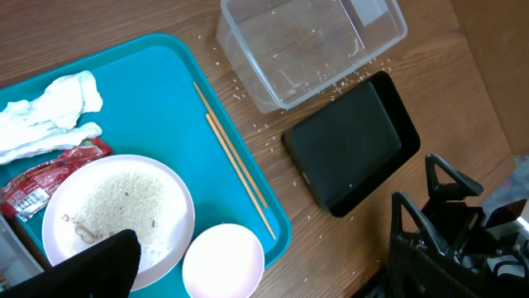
In the camera's view, which direction should the gripper travel to get farther from the red wrapper, left or right?
[A] left
[B] right
B
Taking x to grow rightward, would the offset dx = x_centre - x_object for the plate at (63, 242) be negative or positive?
[A] positive
[B] negative
A
